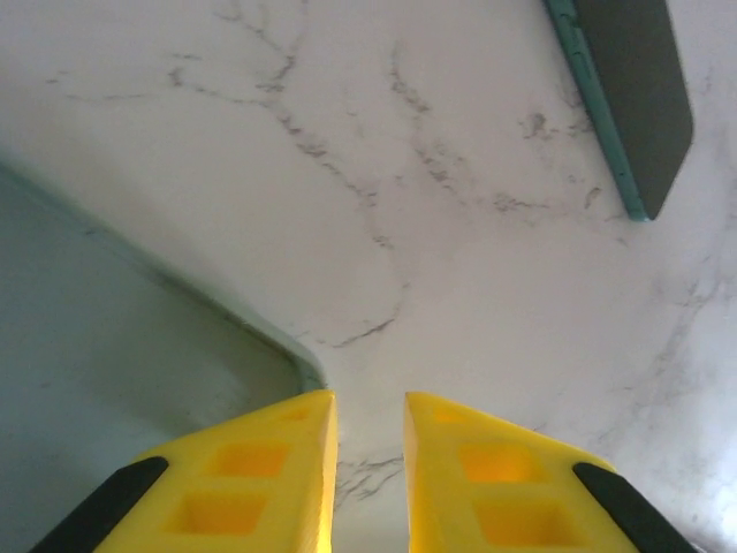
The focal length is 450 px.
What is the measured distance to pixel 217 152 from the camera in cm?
8.9

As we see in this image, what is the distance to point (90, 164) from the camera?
7.6cm

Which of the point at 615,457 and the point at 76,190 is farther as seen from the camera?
the point at 615,457

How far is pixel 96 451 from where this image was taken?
7.9 centimetres

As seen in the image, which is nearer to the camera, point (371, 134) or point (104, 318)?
point (104, 318)

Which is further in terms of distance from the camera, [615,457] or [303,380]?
[615,457]

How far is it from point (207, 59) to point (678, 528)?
340mm

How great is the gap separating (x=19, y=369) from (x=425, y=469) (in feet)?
0.217

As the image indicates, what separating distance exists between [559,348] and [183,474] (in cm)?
14.8

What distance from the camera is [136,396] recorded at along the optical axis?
83 millimetres

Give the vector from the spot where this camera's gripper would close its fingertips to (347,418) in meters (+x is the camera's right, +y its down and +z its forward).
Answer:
(-0.006, 0.006, 0.017)

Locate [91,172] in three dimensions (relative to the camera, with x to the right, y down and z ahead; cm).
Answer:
(-4.7, -1.8, 7.7)

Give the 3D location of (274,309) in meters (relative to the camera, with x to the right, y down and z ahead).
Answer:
(-0.020, 0.008, 0.099)

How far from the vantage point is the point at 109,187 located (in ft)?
0.257

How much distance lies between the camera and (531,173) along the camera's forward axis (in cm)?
15.4

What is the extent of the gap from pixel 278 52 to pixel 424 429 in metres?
0.081

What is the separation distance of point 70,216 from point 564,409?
0.575ft

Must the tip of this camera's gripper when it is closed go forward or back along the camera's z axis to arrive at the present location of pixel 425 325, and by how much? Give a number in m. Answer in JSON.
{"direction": "forward", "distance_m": 0.032}

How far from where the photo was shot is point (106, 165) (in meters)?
0.078

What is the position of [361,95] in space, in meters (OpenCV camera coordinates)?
(-0.001, -0.044, 0.110)

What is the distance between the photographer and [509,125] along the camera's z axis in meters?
0.146

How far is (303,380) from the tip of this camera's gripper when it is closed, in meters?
0.019

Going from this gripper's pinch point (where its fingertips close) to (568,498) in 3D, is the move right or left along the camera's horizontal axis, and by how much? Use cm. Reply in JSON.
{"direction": "right", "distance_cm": 2.4}

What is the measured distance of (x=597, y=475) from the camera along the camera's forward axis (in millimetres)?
60

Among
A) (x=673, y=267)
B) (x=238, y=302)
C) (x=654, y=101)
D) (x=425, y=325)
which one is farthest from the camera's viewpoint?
(x=673, y=267)

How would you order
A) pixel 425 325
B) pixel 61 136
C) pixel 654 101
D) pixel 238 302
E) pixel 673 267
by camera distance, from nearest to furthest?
1. pixel 61 136
2. pixel 238 302
3. pixel 425 325
4. pixel 654 101
5. pixel 673 267

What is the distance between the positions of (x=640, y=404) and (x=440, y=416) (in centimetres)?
19.3
